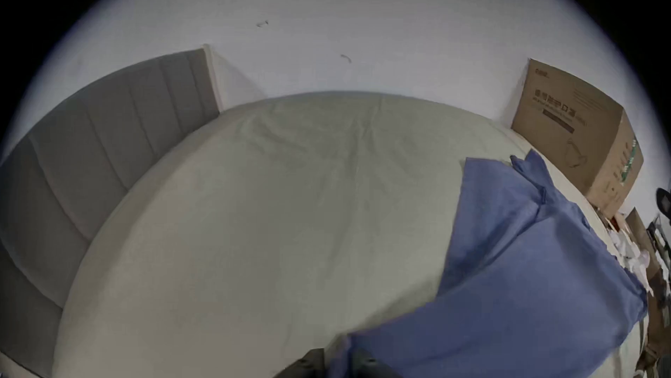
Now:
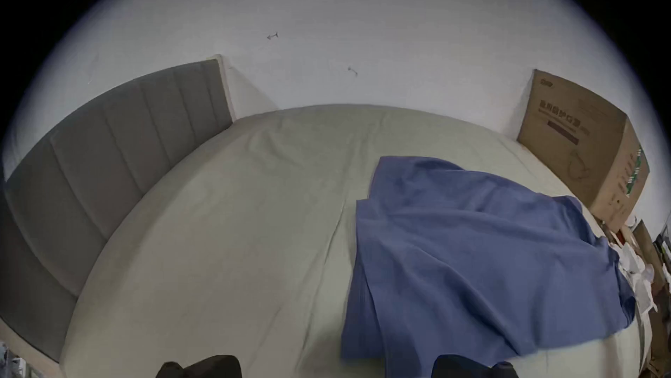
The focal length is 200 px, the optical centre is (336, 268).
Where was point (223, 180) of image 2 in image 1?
[214, 167]
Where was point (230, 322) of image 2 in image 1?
[238, 334]
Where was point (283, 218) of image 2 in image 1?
[290, 204]
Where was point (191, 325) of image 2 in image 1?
[189, 339]
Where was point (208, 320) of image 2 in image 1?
[210, 333]
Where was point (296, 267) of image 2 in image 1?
[315, 261]
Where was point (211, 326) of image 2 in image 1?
[214, 340]
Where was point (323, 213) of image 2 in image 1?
[336, 197]
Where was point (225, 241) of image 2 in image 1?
[223, 233]
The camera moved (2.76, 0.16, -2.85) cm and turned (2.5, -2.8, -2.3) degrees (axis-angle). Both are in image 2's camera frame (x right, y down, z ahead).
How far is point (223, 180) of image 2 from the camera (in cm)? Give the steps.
Match in image 1: (214, 167)
Lens distortion: too large to triangulate
Depth by eye: about 30.4 cm
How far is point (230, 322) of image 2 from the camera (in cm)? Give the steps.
Match in image 1: (238, 334)
Lens distortion: too large to triangulate
Depth by eye: about 15.0 cm
